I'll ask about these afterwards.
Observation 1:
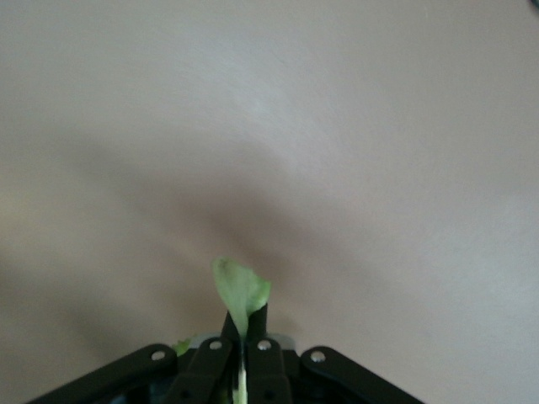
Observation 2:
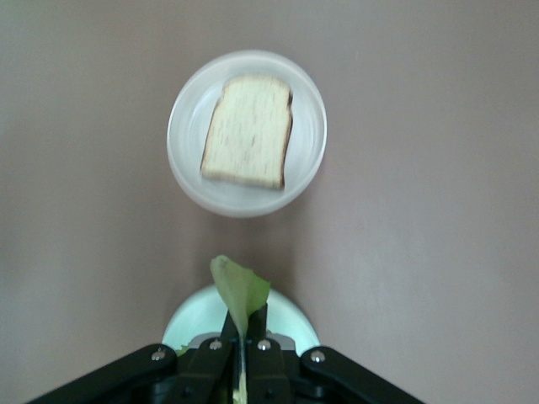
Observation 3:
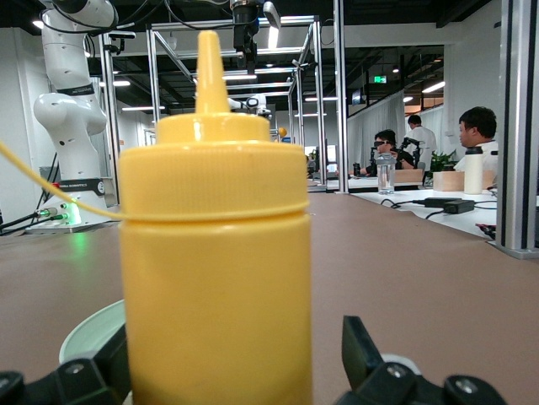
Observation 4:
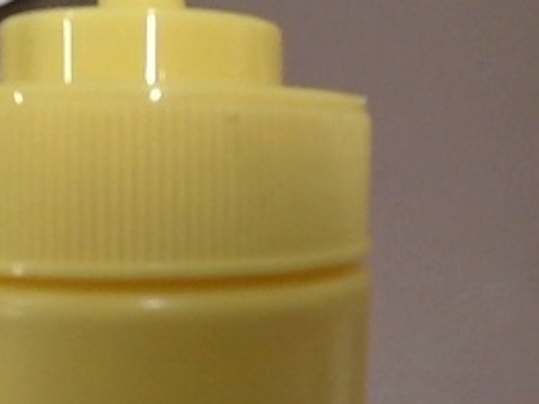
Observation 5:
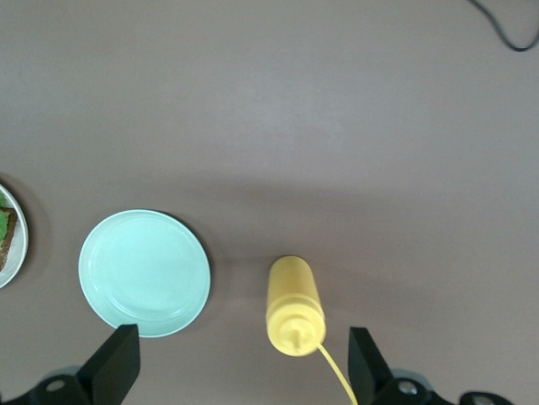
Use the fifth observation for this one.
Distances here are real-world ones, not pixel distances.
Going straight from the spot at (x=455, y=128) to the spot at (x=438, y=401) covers 47.1 centimeters.
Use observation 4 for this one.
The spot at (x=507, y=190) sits 35.9 centimeters from the camera.
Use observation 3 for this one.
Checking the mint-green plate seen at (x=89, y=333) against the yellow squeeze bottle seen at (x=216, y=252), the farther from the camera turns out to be the mint-green plate.
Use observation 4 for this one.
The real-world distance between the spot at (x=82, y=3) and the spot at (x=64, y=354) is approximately 29.4 centimeters.
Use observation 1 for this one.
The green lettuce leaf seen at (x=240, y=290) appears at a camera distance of 15.5 centimeters.
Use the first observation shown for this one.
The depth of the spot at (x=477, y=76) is 22.9 centimeters.
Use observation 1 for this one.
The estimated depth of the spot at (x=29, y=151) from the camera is 21.8 centimeters.
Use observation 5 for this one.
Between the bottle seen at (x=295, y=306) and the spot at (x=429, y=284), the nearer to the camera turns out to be the bottle seen at (x=295, y=306).
